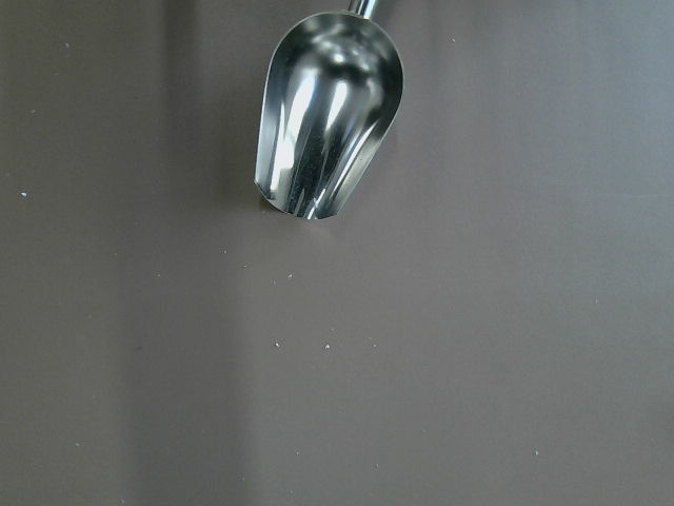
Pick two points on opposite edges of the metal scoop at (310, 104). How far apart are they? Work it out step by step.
Real size: about 9.4 cm
Endpoints: (263, 98), (394, 116)
Apparent size = sqrt((394 - 263)^2 + (116 - 98)^2) = 132 px
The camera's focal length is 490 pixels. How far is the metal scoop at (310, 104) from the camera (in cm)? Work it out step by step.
Depth = focal length * real size / apparent size = 490 * 9.4 / 132 = 34.9 cm
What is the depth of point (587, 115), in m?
0.393
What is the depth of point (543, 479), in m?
0.396
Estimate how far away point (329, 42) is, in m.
0.347
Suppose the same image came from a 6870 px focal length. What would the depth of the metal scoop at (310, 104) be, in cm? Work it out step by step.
Depth = focal length * real size / apparent size = 6870 * 9.4 / 132 = 489.2 cm
